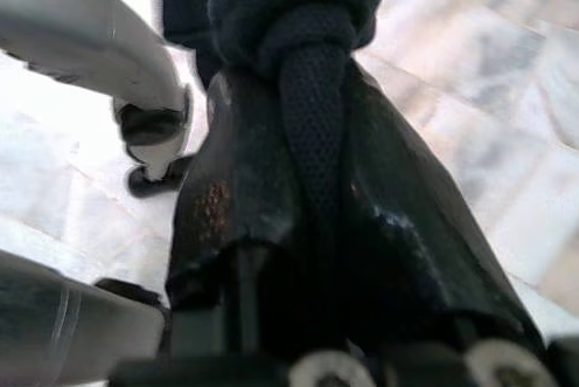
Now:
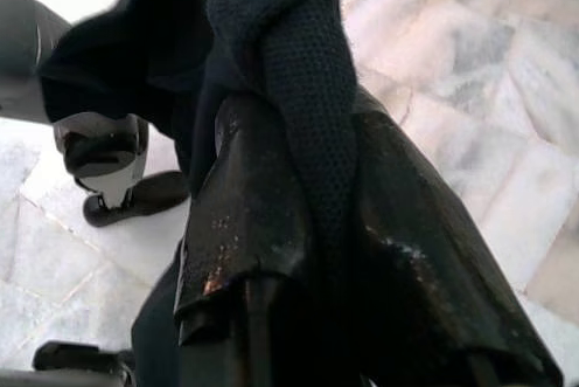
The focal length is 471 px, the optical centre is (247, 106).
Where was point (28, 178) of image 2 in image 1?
[79, 151]
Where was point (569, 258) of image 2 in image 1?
out of view
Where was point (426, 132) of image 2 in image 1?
[449, 130]
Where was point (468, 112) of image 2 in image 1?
[492, 114]
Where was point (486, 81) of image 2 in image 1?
[512, 85]
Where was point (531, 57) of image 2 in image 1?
[559, 65]
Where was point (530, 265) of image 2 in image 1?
[543, 263]
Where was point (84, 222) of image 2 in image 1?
[127, 193]
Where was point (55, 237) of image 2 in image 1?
[101, 204]
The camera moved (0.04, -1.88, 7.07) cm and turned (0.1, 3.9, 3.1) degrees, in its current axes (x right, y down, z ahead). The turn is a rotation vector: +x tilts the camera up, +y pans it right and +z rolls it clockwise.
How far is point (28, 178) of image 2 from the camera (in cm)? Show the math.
Same point in image 1: (79, 151)
Lens distortion: small
Without the rotation = (79, 151) rotated by (-0.1, -3.9, -3.1) degrees = (45, 163)
Shift in x = 45 - 28 = 17 px
Pixels from centre = 45 - 247 = -202 px
Depth = (focal length × move right - pixels from centre × move ahead) / shift = (471 × 0.04 - (-202) × 7.07) / 17 = (18.84 - (-1428.14)) / 17 = 1446.98 / 17 = 85.1 cm
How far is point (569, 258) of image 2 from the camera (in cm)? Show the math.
Same point in image 1: out of view, so can't triangulate
Depth ≈ 81.9 cm
